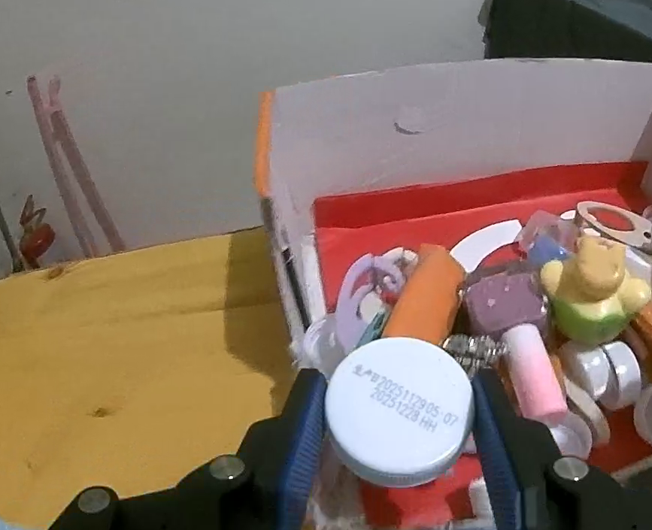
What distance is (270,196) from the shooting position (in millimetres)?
160

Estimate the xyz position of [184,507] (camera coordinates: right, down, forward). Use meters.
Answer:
(-0.026, 0.042, 0.070)

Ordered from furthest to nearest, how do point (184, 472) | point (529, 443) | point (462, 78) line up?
point (462, 78) → point (184, 472) → point (529, 443)

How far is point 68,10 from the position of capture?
2.870 ft

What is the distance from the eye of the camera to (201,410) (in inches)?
9.22

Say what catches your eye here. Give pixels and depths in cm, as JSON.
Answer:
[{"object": "white cap", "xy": [398, 411], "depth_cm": 10.7}]

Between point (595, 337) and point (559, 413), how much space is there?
4.6 centimetres

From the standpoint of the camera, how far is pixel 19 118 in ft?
3.36

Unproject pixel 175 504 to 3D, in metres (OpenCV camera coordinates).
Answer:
(-0.028, 0.042, 0.071)

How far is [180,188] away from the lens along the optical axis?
1.25 meters

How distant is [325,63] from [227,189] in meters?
0.44

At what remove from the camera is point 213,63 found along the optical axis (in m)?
1.03

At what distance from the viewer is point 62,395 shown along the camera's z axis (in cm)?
25.4

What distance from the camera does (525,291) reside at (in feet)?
0.59

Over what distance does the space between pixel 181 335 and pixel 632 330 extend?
0.25 meters

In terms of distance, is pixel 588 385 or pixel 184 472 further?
pixel 184 472

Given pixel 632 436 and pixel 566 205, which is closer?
pixel 632 436

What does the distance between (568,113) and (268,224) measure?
0.720ft
